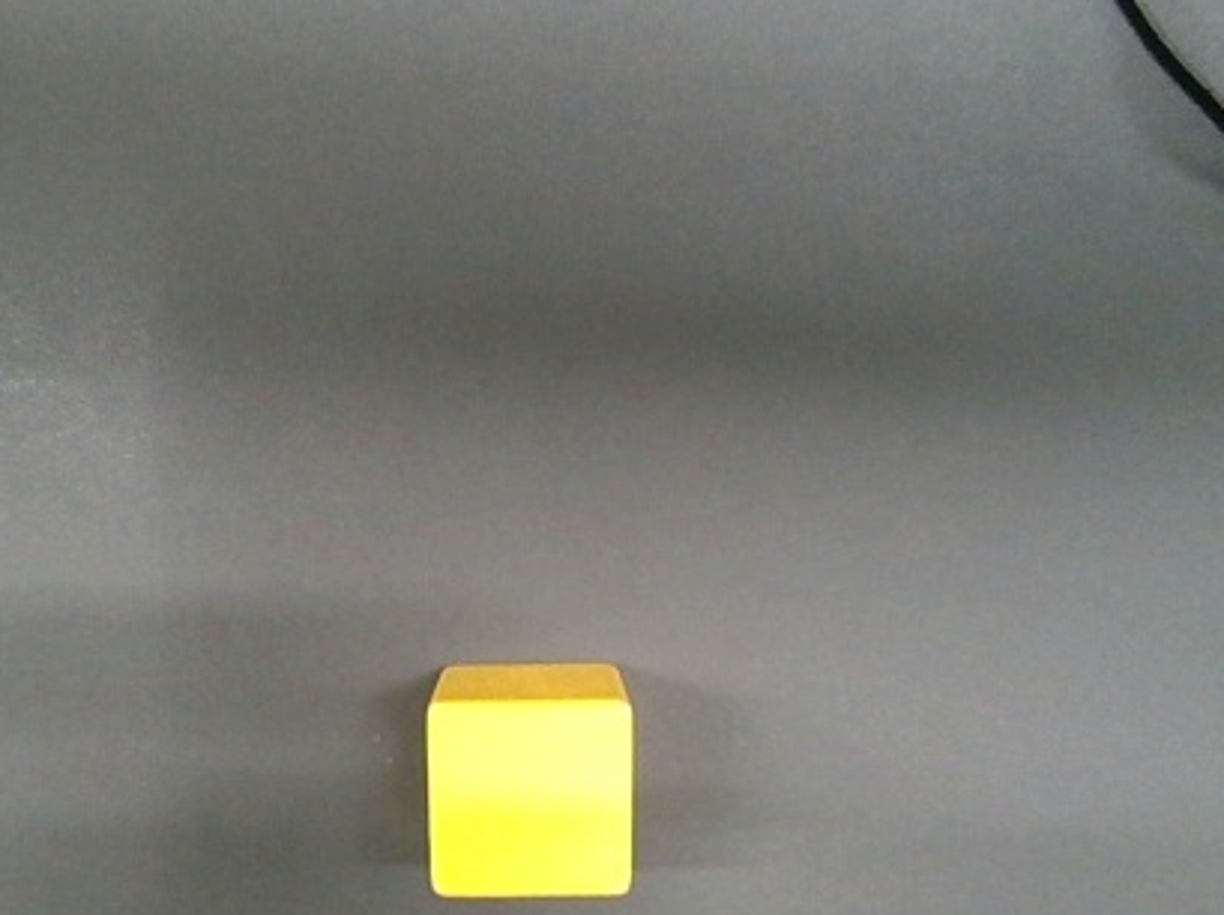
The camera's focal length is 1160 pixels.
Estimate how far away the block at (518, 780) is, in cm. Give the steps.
Real span ≈ 5.1 cm
Endpoints: (426, 780), (635, 780)
Apparent span = 635 - 426 = 209 px
Depth = focal length × real span / apparent span = 1160 × 5.1 / 209 = 28.3 cm
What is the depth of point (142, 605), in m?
0.33
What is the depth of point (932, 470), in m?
0.32
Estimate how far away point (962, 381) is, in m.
0.32
